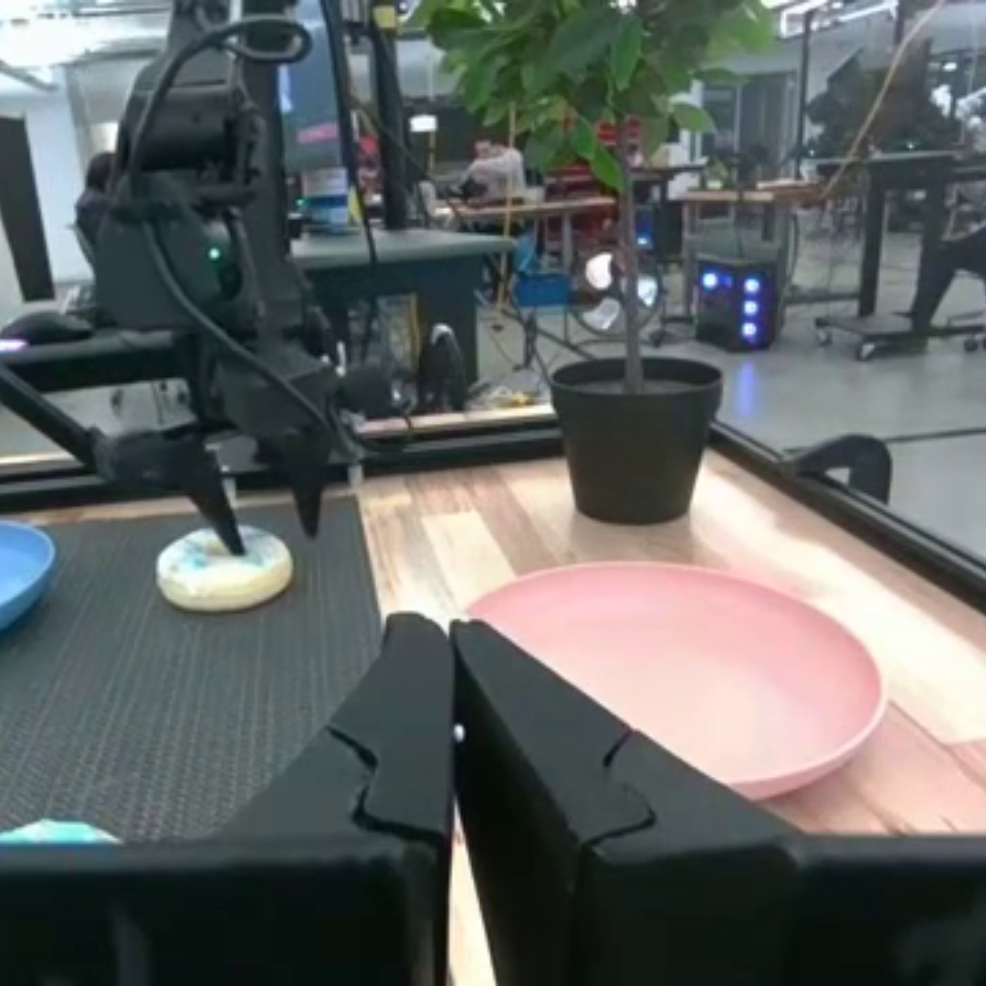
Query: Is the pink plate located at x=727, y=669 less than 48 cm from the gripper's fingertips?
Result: Yes.
